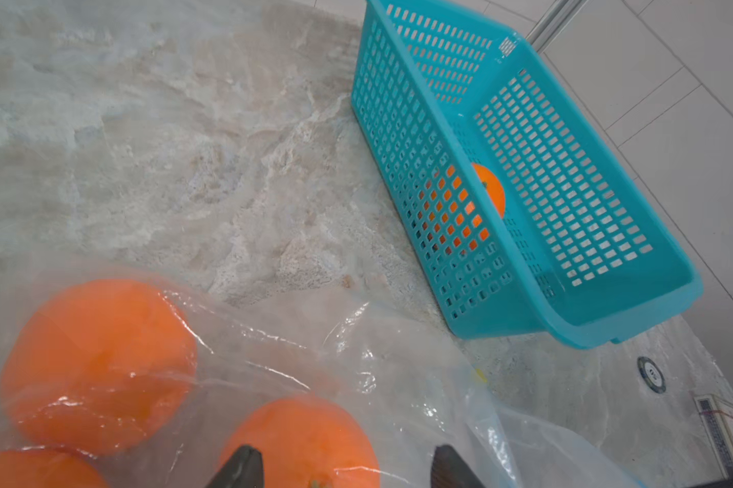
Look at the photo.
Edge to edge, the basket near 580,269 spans 0.314 metres.
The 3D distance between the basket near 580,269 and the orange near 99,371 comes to 0.467 metres.
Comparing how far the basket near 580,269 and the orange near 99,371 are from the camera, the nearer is the orange.
